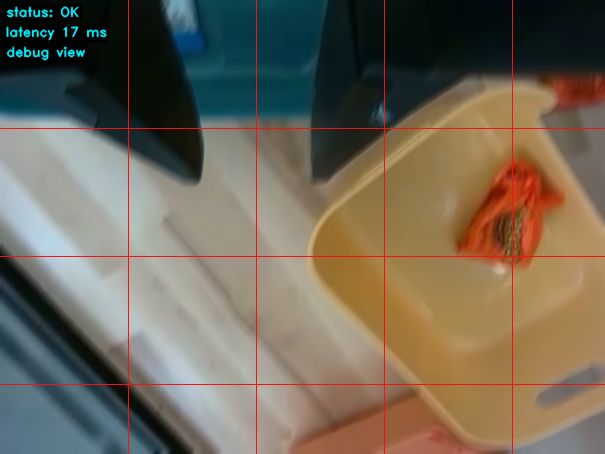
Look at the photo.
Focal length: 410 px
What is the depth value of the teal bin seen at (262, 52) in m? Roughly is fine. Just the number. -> 0.25
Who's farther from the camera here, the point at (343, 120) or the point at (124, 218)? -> point at (124, 218)
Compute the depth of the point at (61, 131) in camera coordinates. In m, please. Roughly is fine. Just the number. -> 0.28
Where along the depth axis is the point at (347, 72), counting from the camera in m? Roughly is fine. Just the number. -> 0.06
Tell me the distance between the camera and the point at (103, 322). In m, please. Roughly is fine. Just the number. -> 0.34
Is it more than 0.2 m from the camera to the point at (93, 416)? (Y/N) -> Y
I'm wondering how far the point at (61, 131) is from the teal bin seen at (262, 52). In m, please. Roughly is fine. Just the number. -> 0.15
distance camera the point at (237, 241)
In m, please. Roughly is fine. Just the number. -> 0.30
